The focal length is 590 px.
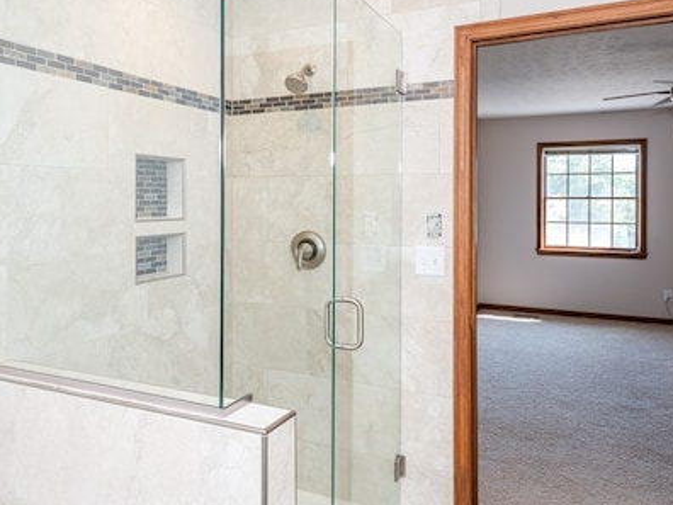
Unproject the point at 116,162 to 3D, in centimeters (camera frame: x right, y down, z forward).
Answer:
(-67, -28, 176)

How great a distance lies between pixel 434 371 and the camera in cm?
250

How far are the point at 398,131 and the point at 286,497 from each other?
59.9 inches

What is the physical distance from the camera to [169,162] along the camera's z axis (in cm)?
174

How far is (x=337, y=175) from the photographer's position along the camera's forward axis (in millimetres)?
2042

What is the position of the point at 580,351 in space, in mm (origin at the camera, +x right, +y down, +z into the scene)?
(2308, 924, 5885)

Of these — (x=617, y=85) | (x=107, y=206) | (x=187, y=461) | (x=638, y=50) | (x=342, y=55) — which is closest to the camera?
(x=187, y=461)

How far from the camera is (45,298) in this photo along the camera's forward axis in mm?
1762

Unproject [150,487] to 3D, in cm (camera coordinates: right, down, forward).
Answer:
(-47, 59, 150)

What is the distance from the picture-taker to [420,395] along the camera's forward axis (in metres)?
2.53

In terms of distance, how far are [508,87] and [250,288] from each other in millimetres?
4713

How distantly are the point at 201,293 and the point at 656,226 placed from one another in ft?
22.0

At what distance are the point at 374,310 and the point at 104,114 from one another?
1.21 m

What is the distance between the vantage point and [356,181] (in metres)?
2.15

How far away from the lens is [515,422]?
3994 millimetres

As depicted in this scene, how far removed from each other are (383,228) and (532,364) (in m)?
3.53

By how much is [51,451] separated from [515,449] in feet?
8.89

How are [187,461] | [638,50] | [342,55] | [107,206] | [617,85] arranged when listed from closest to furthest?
[187,461] < [107,206] < [342,55] < [638,50] < [617,85]

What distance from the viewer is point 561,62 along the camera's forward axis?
4.77m

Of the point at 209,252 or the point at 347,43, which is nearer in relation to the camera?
the point at 209,252

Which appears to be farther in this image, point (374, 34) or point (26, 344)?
point (374, 34)

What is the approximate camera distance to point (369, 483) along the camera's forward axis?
2.32 m

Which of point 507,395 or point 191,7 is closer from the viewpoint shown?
point 191,7
